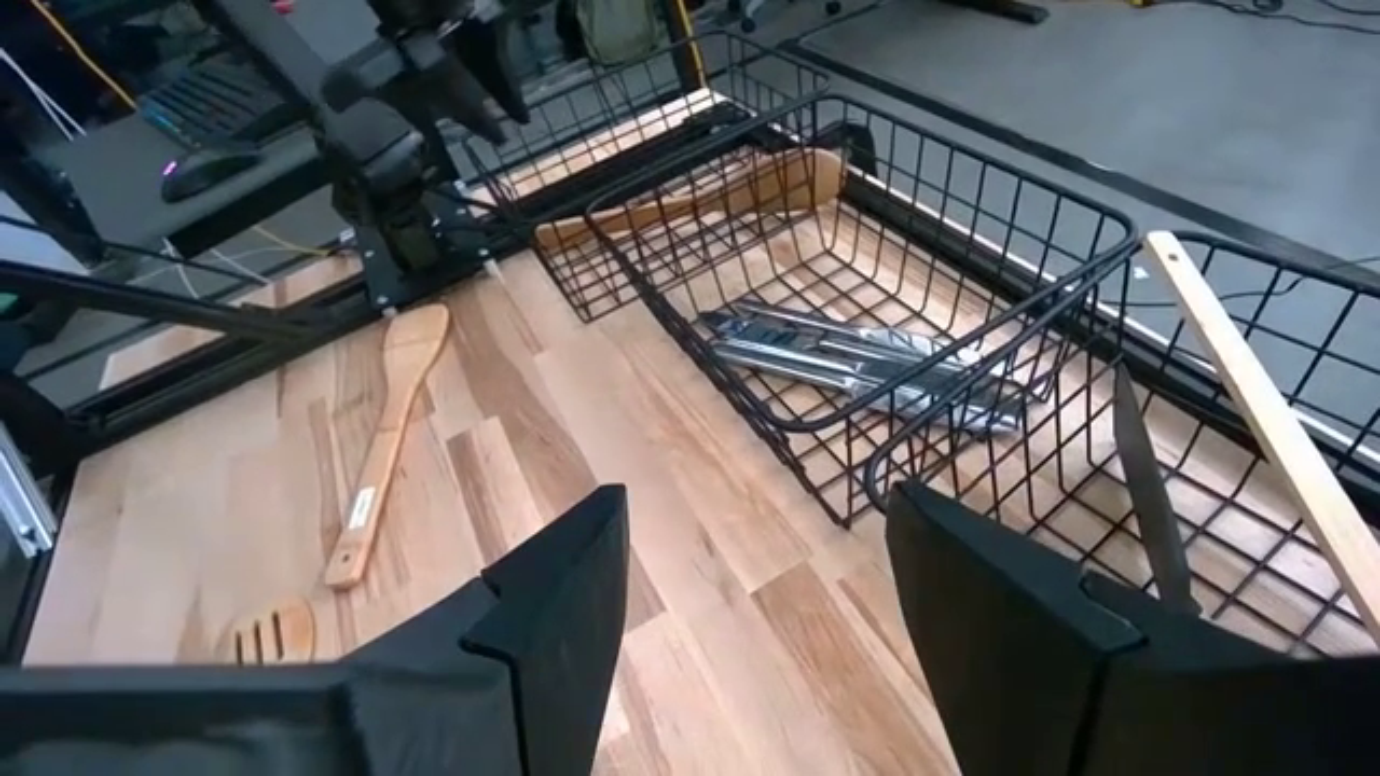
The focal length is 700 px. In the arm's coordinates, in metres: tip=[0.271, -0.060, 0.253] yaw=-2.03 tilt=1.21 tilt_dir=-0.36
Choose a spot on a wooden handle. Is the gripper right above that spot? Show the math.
Wooden handle: at (1333, 520)
Going straight down, the gripper lands: below the image
Gap right in the image: about 0.182 m
Gap up in the image: about 0.088 m
Image right, in the arm's axes = (cos(yaw), sin(yaw)) = (cos(-2.03), sin(-2.03)) = (-0.443, -0.896)
Image up, in the arm's axes = (-sin(yaw), cos(yaw)) = (0.896, -0.443)
Move = gap right * image right + gap up * image up = 0.182 * (-0.443, -0.896) + 0.088 * (0.896, -0.443) = (-0.002, -0.202) m
Goal = tip + move = (0.271, -0.060) + (-0.002, -0.202) = (0.269, -0.262) m
Distance to move = sqrt((-0.002)^2 + (-0.202)^2) = 0.202 m
Lined up (within 0.02 m)? 0.202 >= 0.02, so no
